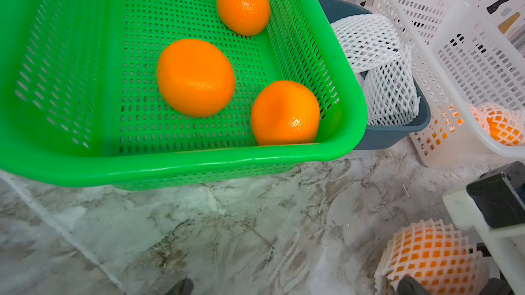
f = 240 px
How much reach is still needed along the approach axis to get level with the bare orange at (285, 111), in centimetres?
That'd be 15.0 centimetres.
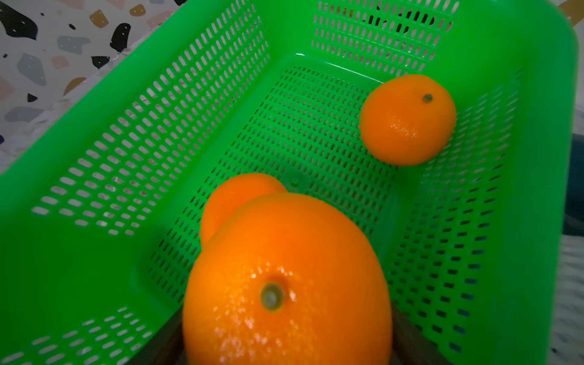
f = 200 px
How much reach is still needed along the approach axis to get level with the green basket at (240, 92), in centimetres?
That'd be 18.9 centimetres.
